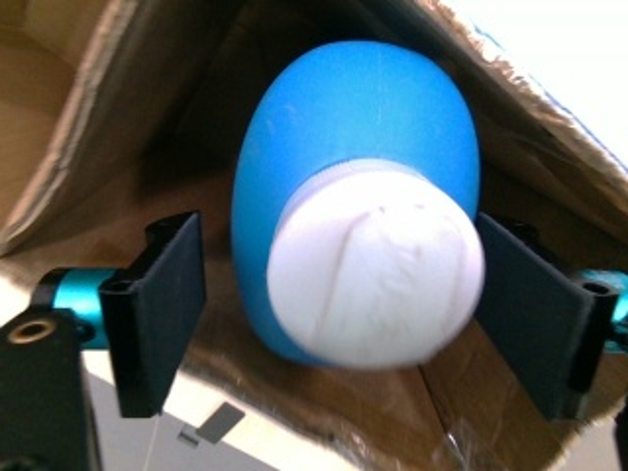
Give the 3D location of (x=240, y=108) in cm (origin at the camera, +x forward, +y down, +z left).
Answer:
(26.3, -7.9, 4.6)

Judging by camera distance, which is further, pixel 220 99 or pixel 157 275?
pixel 220 99

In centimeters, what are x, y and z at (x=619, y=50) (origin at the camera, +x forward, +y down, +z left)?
(23.4, -10.0, -16.4)

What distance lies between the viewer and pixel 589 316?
73 mm

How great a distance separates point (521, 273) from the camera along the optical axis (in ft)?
0.293

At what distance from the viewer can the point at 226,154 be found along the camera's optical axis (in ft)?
0.889

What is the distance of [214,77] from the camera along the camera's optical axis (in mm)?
256

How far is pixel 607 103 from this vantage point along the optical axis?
9.62 inches

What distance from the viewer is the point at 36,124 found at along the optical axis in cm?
16.1

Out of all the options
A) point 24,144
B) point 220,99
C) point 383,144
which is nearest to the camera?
point 383,144

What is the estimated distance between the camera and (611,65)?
237 mm

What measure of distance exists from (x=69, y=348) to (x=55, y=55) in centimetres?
23.9

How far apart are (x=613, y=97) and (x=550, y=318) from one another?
225 millimetres

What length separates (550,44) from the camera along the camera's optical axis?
9.11 inches

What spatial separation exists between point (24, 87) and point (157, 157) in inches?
2.55

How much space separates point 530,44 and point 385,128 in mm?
179
